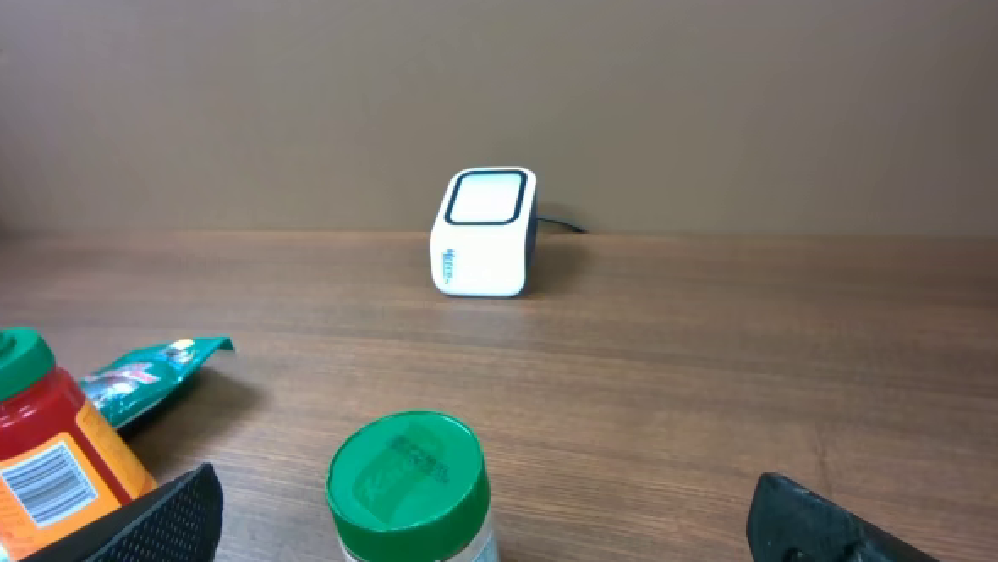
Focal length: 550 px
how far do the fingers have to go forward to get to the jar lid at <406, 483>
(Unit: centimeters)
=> About 9.4 cm.
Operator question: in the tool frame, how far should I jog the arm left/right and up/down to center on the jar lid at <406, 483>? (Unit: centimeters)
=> Go 3.1 cm to the left and 8.5 cm down.
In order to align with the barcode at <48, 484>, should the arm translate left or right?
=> That's left.
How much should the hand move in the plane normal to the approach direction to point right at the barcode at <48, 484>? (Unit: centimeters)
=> Aligning the claw with the barcode at <48, 484> in the tool frame takes 20.2 cm to the left and 11.1 cm down.
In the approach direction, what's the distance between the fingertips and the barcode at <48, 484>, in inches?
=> 4.7 in along the approach axis.
